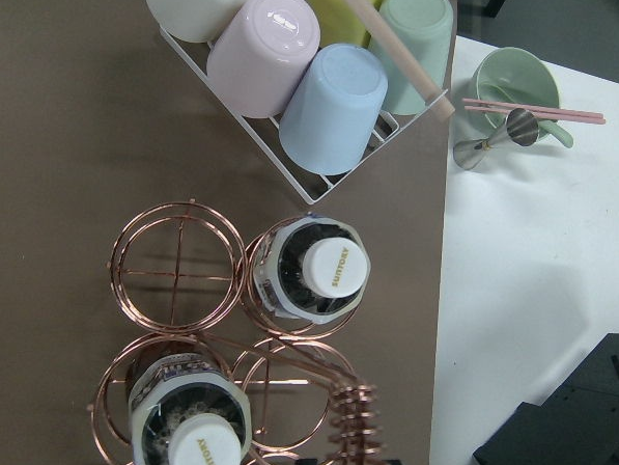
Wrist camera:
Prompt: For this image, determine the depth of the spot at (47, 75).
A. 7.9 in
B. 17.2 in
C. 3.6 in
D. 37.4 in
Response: B

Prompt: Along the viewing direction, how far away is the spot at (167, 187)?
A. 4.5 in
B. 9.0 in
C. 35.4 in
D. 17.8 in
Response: D

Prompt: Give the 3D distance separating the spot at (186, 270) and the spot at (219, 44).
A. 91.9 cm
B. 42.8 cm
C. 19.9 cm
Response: C

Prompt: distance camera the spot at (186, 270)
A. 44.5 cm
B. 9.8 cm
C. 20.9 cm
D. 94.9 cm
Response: A

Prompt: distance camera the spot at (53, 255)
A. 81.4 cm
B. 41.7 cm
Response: B

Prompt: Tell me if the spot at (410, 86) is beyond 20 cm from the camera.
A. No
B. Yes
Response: B

